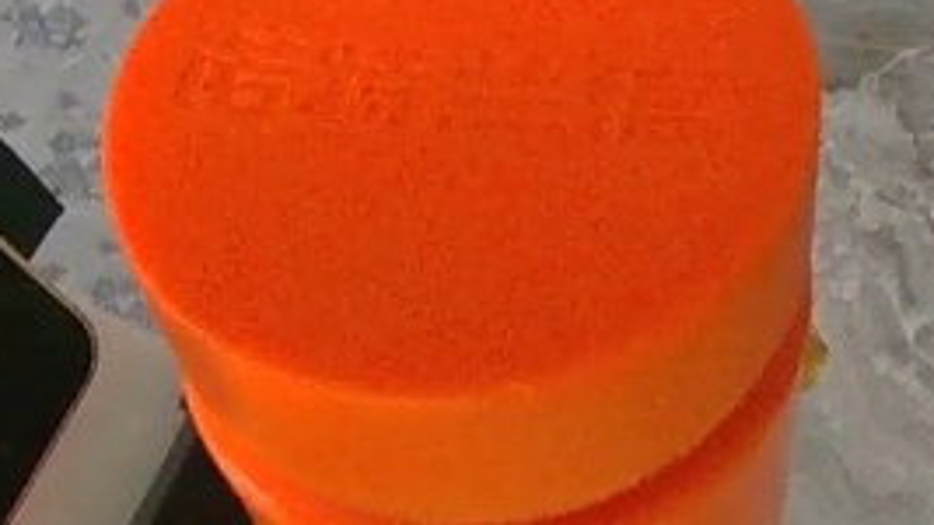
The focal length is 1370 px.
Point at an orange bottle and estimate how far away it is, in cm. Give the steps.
Location: (467, 138)
Edge pixels: (128, 246), (806, 345)
Apparent span = sqrt((806 - 128)^2 + (345 - 246)^2) = 685 px
True span ≈ 4.7 cm
Distance from the camera = focal length * true span / apparent span = 1370 * 4.7 / 685 = 9.4 cm
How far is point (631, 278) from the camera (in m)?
0.080
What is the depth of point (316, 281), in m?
0.079
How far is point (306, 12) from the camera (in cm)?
9.3
